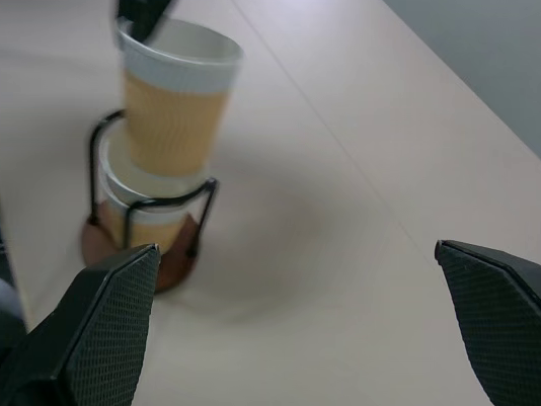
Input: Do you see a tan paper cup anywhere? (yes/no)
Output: yes
